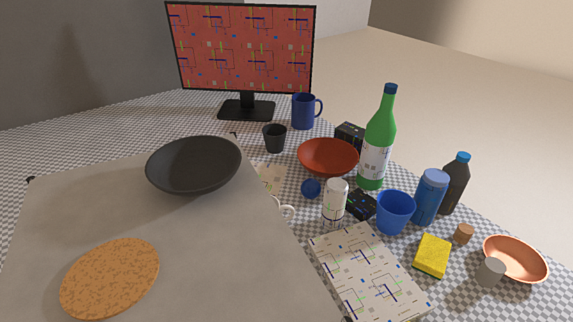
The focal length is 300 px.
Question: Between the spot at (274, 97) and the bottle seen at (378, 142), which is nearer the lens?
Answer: bottle seen at (378, 142)

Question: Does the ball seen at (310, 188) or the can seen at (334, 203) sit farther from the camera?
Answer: ball

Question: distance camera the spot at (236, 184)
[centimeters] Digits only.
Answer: 43.2

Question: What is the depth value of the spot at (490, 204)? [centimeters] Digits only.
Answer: 205.4

